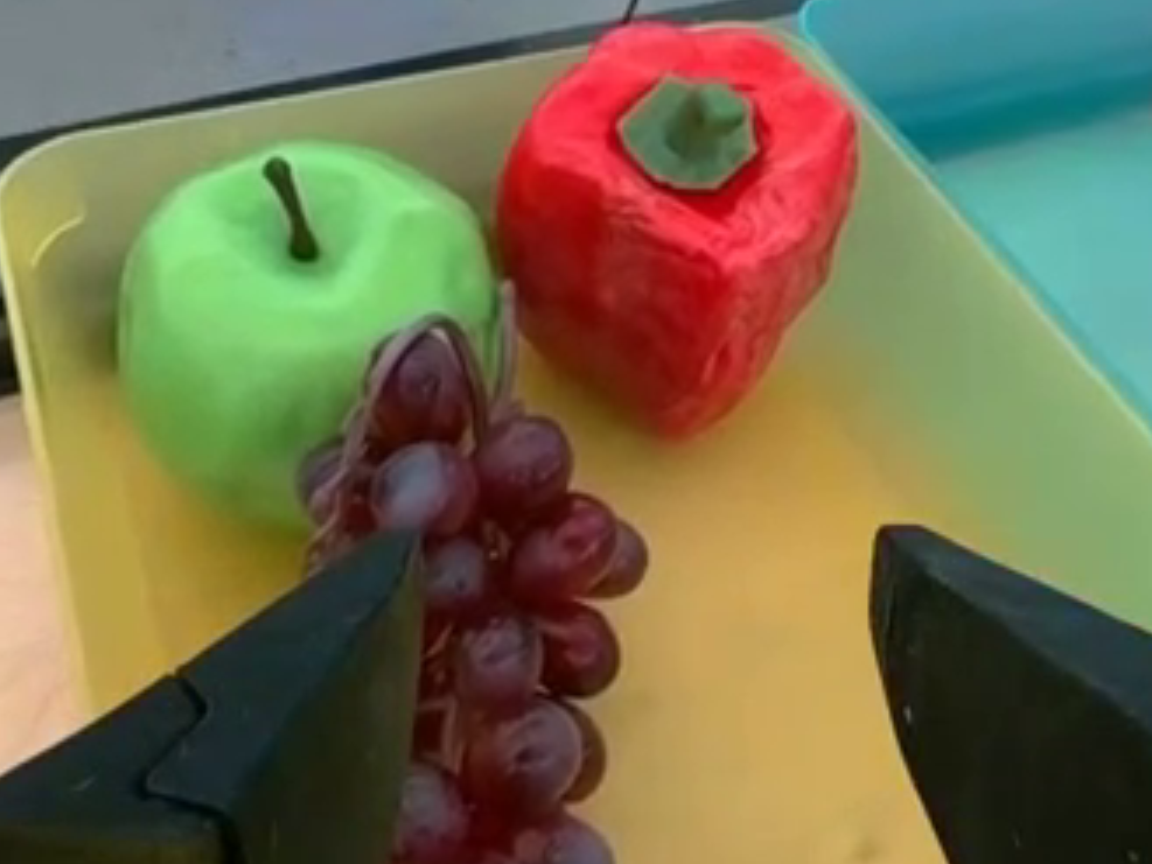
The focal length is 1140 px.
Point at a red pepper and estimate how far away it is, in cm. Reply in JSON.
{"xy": [677, 218], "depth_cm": 22.1}
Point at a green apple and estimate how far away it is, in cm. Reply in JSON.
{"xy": [271, 327], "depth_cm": 19.4}
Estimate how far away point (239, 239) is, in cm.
20.2
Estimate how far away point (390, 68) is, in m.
1.68
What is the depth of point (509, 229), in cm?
24.1
